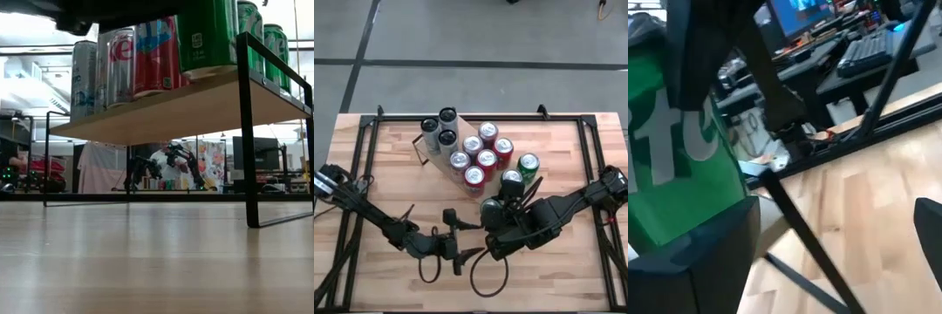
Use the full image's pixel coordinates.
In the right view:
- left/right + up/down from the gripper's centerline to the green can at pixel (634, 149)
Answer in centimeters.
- 7.6 centimeters left / 2.3 centimeters up
